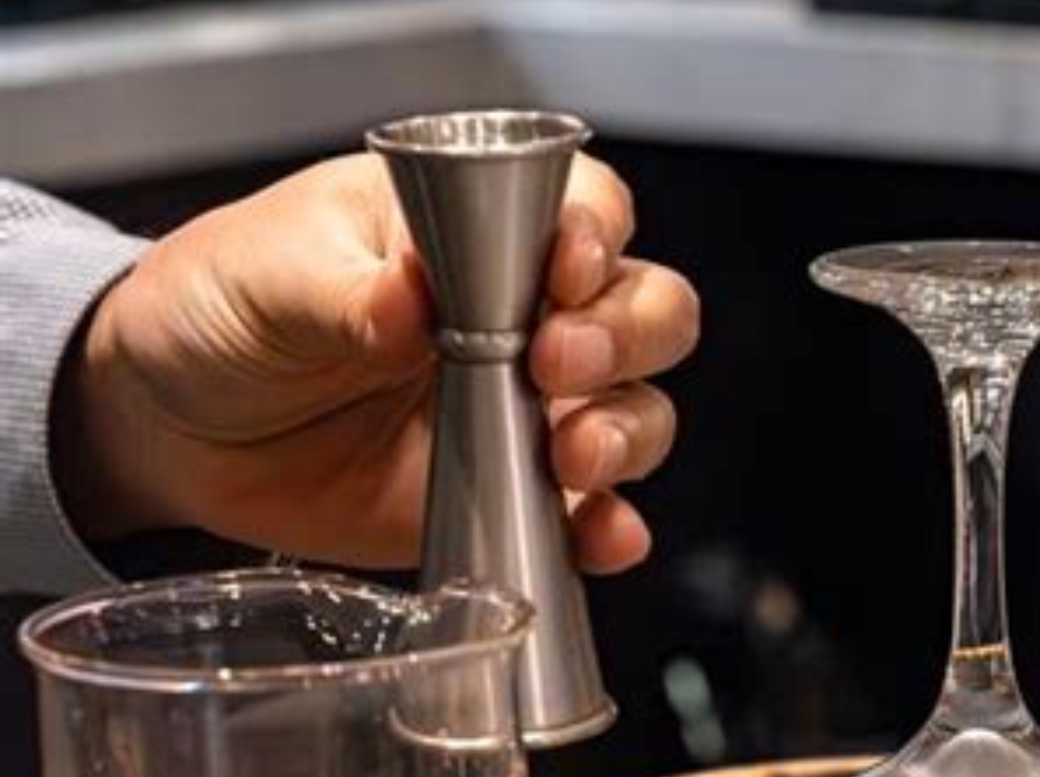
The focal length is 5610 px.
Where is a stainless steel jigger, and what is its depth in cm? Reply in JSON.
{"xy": [491, 390], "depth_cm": 107.9}
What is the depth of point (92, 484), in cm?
128.2
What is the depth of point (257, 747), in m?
0.96
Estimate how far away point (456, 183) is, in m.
1.04
